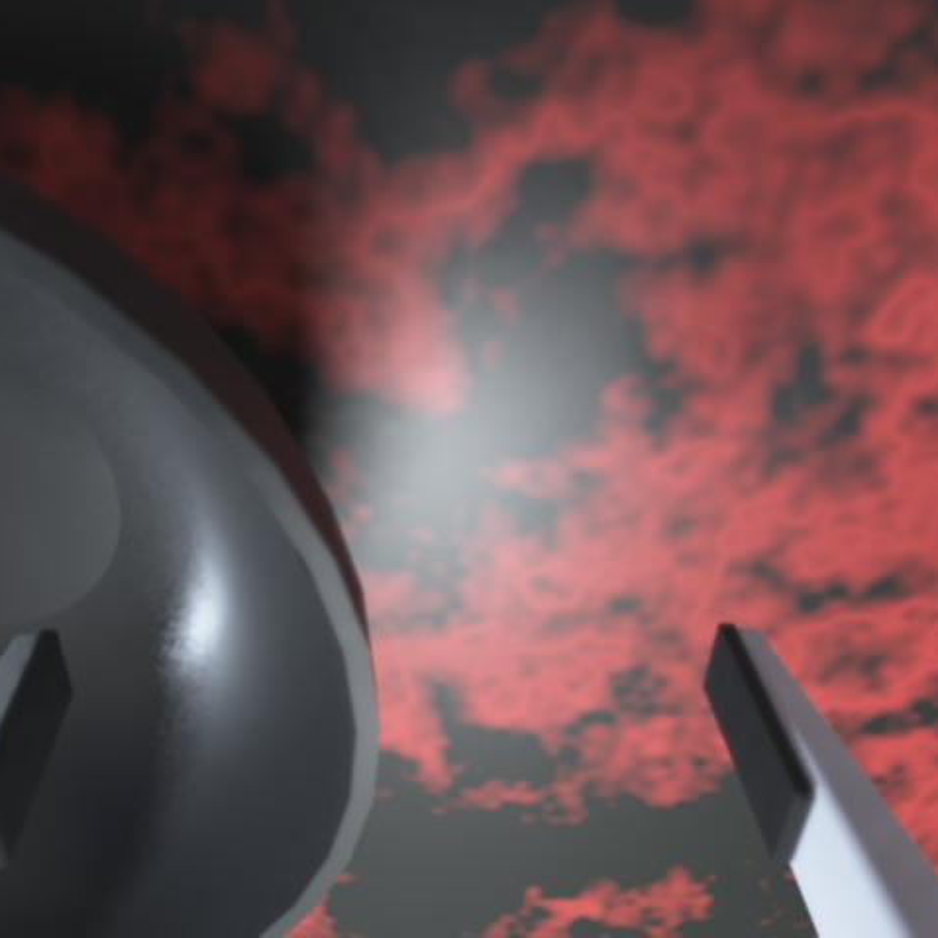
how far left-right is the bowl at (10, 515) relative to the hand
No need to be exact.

0.07m left

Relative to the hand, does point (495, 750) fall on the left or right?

Right

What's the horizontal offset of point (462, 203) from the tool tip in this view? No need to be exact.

0.01m right

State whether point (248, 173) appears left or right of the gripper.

Left

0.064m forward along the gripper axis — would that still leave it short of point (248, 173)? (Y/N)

N

